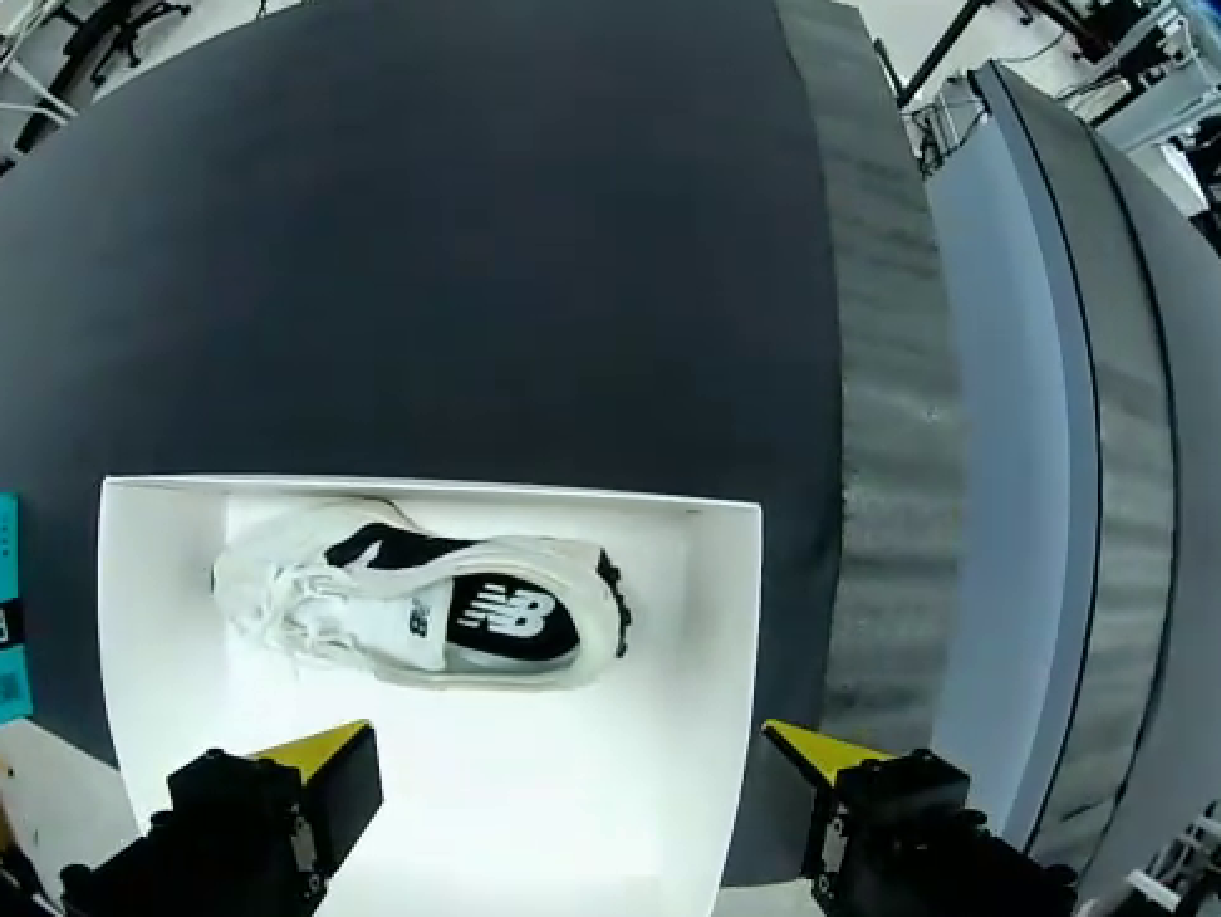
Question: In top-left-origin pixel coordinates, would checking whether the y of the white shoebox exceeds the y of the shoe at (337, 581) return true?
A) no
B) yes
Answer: B

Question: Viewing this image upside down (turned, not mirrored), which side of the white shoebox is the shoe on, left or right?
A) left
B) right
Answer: B

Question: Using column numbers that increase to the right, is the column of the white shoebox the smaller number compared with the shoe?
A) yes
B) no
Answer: B

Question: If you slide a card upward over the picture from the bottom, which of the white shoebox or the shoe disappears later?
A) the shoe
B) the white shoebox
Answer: A

